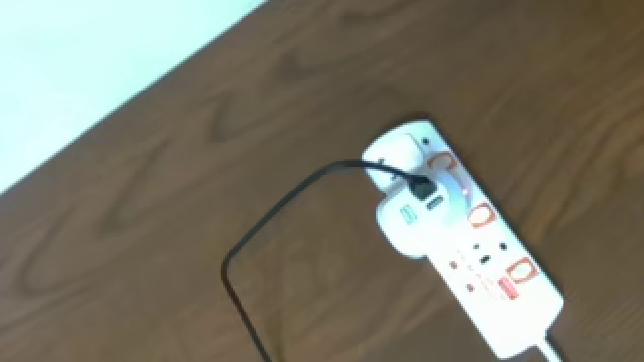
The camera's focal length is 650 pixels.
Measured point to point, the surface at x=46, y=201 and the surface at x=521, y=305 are 19 inches apart.
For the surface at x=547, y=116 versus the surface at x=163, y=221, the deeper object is the surface at x=163, y=221.
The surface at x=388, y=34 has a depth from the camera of 24 inches.
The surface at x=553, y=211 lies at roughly 20 inches from the camera.
